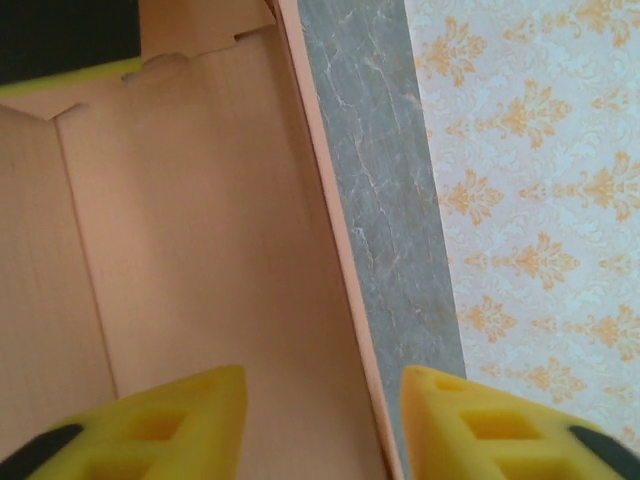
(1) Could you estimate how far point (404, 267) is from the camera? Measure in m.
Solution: around 0.360 m
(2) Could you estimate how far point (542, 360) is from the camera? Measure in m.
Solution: around 0.427 m
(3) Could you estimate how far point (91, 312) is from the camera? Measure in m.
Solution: around 0.146 m
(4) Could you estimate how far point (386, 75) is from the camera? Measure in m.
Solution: around 0.338 m
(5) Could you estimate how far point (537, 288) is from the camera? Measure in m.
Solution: around 0.401 m
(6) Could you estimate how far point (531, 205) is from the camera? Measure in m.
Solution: around 0.376 m
